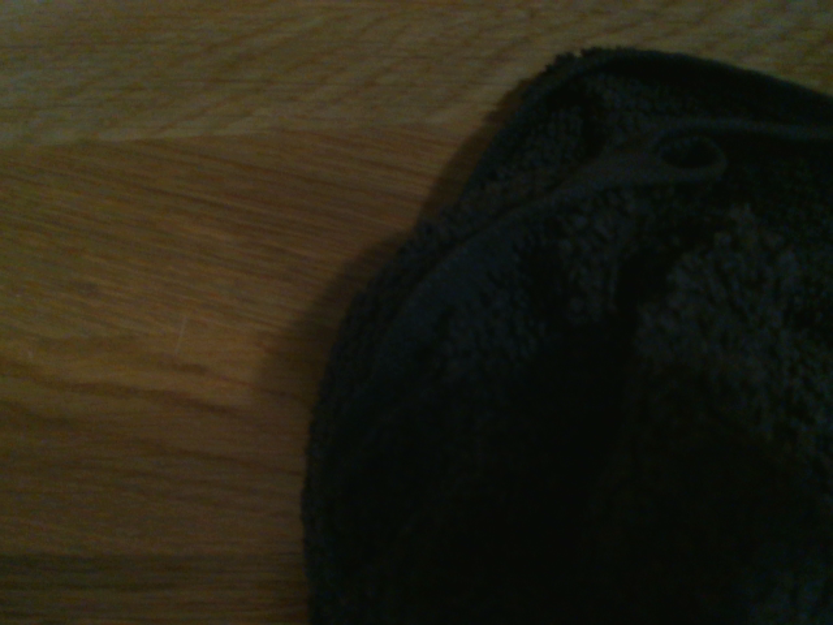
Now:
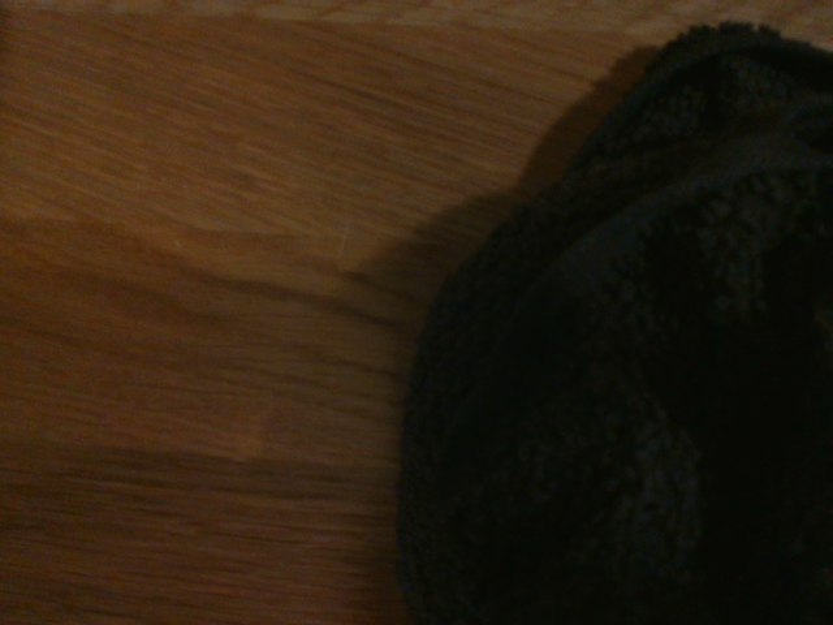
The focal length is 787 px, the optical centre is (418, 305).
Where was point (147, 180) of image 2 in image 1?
[3, 297]
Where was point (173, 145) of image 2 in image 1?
[26, 263]
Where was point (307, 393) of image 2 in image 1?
[151, 486]
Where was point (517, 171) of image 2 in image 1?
[337, 256]
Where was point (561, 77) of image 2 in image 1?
[372, 168]
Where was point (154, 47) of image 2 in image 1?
[9, 177]
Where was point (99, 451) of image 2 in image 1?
out of view
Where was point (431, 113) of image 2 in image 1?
[257, 211]
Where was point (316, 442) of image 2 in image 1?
[160, 533]
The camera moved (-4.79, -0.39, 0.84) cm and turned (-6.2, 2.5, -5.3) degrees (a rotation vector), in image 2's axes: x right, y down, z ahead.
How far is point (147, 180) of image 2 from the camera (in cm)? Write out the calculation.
In image 1: (3, 297)
Lens distortion: small
Corrected for the turn = (3, 297) rotated by (6.2, -2.5, 5.3) degrees = (-40, 169)
Shift in x = -40 - 147 = -187 px
Pixels from centre = -40 - 418 = -458 px
Depth = (focal length * move right - pixels from centre * move ahead) / shift = (787 * (-4.79) - (-458) * 0.84) / (-187) = (-3769.73 - (-384.72)) / (-187) = -3385.01 / (-187) = 18.1 cm
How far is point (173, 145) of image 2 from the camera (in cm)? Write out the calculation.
In image 1: (26, 263)
Lens distortion: small
Corrected for the turn = (26, 263) rotated by (6.2, -2.5, 5.3) degrees = (-14, 136)
Shift in x = -14 - 173 = -187 px
Pixels from centre = -14 - 418 = -432 px
Depth = (focal length * move right - pixels from centre * move ahead) / shift = (787 * (-4.79) - (-432) * 0.84) / (-187) = (-3769.73 - (-362.88)) / (-187) = -3406.85 / (-187) = 18.2 cm
